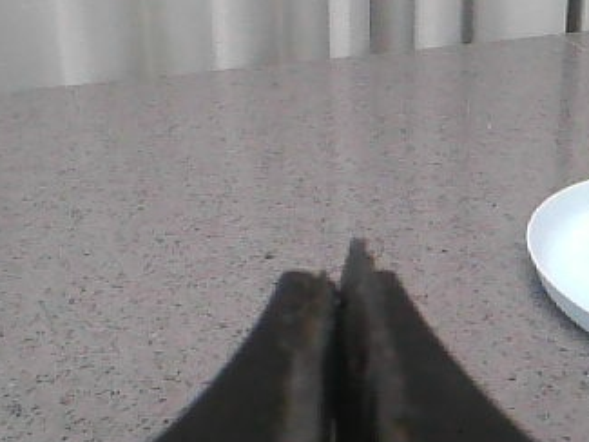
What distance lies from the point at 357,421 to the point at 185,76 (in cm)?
71.2

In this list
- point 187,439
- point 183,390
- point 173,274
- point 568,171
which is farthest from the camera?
point 568,171

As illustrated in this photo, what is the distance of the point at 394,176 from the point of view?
0.585 metres

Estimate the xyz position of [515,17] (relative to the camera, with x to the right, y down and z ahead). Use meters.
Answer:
(0.220, -0.202, 0.859)

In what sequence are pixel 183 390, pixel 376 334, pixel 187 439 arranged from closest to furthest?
pixel 187 439 → pixel 376 334 → pixel 183 390

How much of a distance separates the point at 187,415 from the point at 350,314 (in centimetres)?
3.4

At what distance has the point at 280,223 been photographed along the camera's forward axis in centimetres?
53.6

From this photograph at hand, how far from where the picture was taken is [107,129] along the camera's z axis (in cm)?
68.5

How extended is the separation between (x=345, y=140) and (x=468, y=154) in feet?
0.298

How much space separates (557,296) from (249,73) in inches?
17.23

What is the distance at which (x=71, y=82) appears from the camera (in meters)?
0.785

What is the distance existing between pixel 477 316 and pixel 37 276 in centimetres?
23.7

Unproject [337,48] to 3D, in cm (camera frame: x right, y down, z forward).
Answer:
(4.1, -16.3, 82.7)

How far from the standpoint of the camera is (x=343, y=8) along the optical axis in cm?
80.5

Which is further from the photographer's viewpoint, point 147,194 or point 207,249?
point 147,194

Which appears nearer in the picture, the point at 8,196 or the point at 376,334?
the point at 376,334

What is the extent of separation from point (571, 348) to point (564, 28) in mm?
533

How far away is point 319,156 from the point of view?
0.618m

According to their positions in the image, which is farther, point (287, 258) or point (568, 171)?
point (568, 171)

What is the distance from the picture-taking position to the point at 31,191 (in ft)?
1.948

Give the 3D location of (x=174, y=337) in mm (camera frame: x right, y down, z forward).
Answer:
(-57, 56, 440)

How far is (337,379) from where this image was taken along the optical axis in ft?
0.368

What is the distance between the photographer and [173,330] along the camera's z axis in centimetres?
44.5
